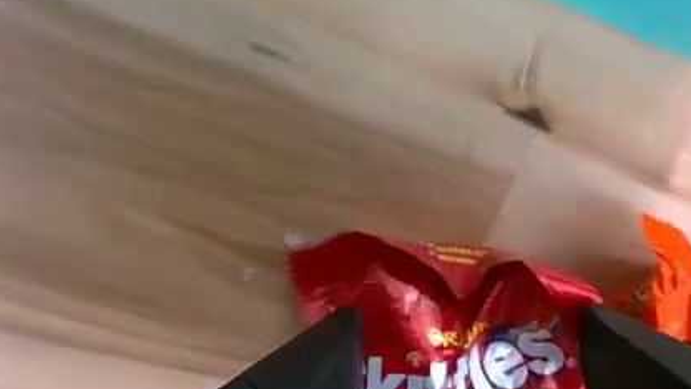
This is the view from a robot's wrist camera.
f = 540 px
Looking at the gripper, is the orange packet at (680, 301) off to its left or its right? Right, I think.
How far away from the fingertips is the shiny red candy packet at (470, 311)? Approximately 5 mm.
